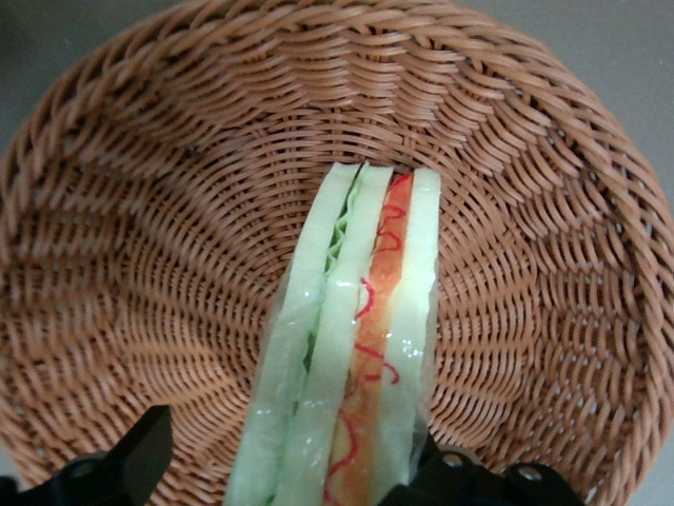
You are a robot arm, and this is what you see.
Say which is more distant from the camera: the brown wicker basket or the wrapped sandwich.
The brown wicker basket

